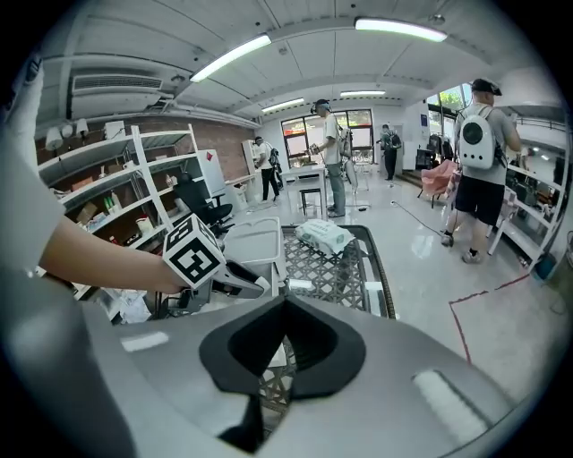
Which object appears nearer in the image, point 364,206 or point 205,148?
point 364,206

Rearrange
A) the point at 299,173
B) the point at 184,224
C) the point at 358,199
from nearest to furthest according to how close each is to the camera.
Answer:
1. the point at 184,224
2. the point at 299,173
3. the point at 358,199

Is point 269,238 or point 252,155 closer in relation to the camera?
point 269,238

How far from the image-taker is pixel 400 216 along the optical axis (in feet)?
5.66

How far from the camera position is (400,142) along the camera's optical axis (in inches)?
115.41

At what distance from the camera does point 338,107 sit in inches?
144.01

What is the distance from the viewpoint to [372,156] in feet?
13.99

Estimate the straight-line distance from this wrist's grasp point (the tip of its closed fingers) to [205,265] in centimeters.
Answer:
13.1

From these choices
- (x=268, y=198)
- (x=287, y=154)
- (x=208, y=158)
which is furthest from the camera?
(x=287, y=154)

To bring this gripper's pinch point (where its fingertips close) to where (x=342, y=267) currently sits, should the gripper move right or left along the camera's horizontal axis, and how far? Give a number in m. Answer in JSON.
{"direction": "right", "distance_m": 0.171}

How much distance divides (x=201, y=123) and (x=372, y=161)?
568.9cm

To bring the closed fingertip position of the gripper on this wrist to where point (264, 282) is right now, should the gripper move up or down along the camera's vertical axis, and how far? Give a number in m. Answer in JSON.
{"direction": "down", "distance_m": 0.066}

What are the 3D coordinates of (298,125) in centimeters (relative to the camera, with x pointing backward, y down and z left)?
(-421.0, -381.1, -46.2)

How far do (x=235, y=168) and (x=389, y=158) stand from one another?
480.3cm

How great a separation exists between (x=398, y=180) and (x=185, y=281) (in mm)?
5309

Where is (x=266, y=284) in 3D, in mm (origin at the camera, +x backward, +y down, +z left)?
(-294, 124, 45)

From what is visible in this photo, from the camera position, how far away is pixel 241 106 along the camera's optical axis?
9.350 ft

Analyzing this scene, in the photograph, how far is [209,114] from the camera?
2288 millimetres

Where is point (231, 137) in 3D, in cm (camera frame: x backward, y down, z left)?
(-360.5, -292.3, 171.6)

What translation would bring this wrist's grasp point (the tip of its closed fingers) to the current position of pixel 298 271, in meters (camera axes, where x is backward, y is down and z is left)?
(-0.286, 0.072, -0.045)

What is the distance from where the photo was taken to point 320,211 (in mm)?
2355

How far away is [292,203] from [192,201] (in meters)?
1.98

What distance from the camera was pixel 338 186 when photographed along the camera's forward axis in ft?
5.91

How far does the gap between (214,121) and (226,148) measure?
879 mm

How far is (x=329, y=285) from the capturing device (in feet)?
1.08

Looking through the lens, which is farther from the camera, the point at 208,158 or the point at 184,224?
the point at 208,158

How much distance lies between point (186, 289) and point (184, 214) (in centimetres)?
213.3
